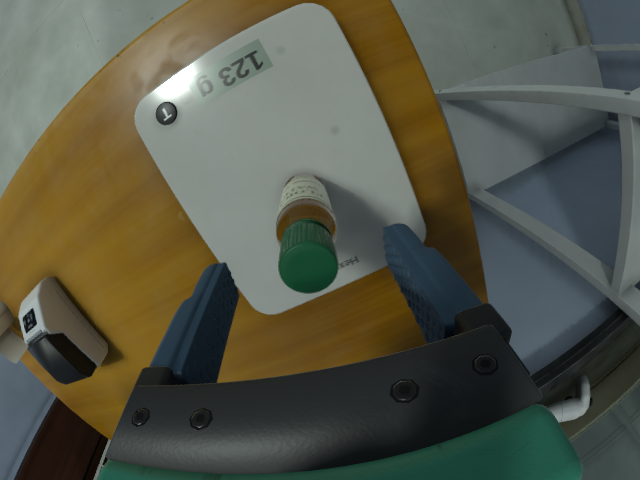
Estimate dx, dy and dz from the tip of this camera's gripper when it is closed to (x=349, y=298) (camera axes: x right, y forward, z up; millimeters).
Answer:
(34, 162, -48)

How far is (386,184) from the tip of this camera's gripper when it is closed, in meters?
0.124

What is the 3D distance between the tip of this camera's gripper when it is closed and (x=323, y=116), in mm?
122

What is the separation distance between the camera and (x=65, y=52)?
677 millimetres

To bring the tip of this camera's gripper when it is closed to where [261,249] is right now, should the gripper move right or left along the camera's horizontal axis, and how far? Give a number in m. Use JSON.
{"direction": "left", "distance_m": 0.042}

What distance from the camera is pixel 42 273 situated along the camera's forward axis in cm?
24.9

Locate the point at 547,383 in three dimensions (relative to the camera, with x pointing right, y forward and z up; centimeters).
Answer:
(33.6, 30.4, -21.2)

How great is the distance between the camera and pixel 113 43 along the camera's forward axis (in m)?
0.709

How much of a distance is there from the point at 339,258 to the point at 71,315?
324 millimetres

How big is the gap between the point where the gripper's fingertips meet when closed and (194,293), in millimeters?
47

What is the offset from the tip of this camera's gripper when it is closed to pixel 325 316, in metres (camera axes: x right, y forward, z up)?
(0.011, 0.169, -0.068)

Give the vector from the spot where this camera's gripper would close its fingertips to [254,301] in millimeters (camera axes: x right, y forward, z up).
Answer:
(-54, 135, -46)

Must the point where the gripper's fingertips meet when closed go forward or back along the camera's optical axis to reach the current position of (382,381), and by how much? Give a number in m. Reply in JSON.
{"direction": "back", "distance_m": 0.077}

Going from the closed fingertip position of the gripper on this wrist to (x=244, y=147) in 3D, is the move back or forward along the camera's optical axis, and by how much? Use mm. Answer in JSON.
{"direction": "forward", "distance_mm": 79}

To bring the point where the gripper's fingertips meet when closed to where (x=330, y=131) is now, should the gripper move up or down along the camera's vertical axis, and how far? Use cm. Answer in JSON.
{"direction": "up", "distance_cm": 8.7}

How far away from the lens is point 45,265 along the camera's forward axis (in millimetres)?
245

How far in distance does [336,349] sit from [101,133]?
1.062 feet

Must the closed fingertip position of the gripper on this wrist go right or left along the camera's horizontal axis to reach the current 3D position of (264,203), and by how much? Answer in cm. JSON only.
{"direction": "left", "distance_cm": 3.7}

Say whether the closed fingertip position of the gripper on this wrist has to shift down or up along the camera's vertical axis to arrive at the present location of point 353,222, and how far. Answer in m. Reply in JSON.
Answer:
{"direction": "up", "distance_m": 0.023}

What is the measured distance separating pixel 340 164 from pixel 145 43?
0.192 metres
